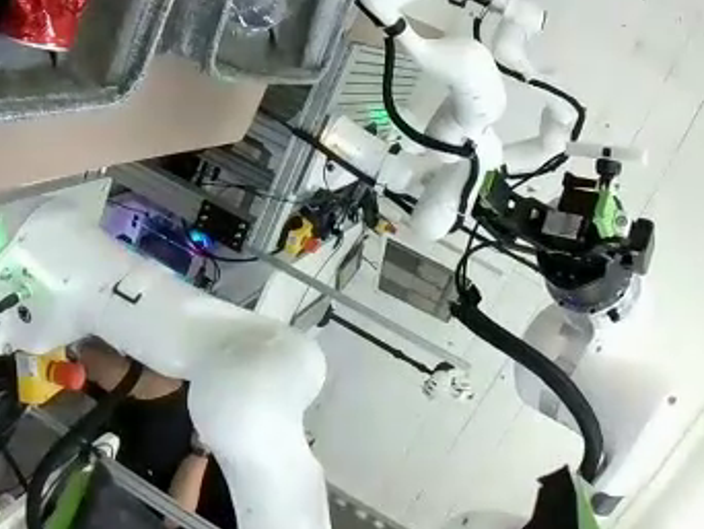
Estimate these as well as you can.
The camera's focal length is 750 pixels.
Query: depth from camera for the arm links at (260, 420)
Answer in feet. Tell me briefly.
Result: About 2.5 feet from the camera.
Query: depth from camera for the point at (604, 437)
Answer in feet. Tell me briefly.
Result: About 2.3 feet from the camera.
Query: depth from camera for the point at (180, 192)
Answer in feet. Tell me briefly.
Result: About 6.6 feet from the camera.
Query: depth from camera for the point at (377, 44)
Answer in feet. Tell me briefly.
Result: About 6.0 feet from the camera.
